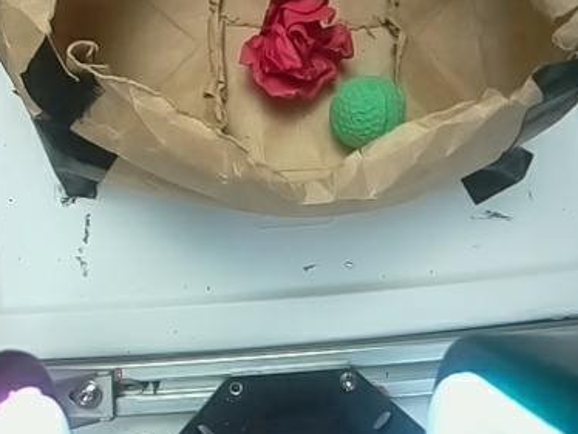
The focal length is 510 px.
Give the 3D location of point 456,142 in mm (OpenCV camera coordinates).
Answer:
(58, -26, 182)

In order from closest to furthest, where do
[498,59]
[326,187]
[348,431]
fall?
1. [326,187]
2. [348,431]
3. [498,59]

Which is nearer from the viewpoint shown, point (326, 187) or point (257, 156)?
point (326, 187)

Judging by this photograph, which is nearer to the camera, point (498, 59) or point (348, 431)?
point (348, 431)

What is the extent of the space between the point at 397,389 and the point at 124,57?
0.24 meters

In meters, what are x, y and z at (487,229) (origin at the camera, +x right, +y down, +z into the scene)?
(0.113, 0.007, 0.301)

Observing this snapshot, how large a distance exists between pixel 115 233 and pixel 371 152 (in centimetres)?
17.1

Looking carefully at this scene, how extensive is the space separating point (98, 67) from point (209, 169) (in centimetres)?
5.1

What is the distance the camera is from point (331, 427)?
0.26 meters

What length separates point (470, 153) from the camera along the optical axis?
7.45 inches

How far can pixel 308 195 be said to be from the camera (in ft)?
0.55

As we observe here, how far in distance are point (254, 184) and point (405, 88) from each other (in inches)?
6.35

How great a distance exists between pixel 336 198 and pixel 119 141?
79mm

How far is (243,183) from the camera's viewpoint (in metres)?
0.17

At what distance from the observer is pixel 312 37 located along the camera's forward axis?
10.57 inches

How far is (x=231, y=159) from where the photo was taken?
0.17 metres

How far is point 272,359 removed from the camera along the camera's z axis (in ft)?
0.94

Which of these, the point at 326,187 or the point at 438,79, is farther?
the point at 438,79

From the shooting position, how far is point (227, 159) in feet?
0.55

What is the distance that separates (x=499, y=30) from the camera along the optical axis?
0.989 ft

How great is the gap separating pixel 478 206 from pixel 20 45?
24.9 cm

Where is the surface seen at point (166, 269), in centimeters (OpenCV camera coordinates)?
(-6.9, 3.0, 28.5)

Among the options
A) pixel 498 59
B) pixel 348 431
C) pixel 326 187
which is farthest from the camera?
pixel 498 59
